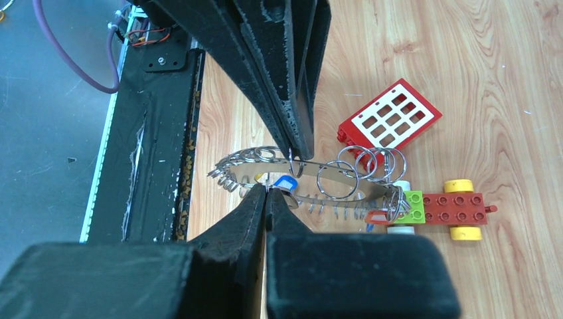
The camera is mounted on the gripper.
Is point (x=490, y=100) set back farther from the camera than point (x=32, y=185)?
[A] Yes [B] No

B

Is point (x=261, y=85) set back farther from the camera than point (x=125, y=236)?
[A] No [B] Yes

A

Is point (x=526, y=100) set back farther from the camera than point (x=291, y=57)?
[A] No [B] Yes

B

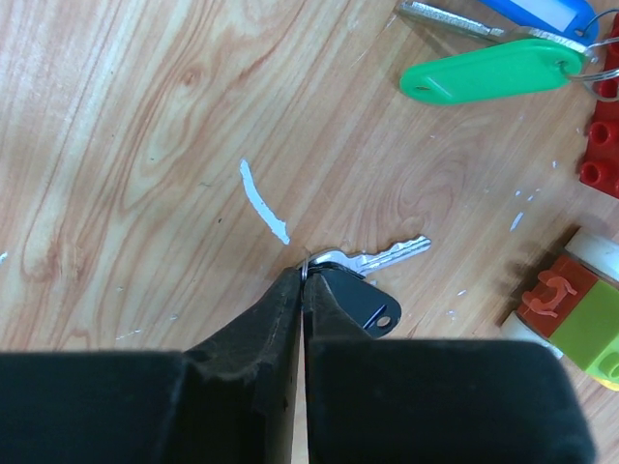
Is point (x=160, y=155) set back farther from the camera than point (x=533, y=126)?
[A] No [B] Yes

A

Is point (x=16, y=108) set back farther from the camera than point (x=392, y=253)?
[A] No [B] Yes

A

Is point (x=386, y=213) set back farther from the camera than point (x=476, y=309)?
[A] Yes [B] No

B

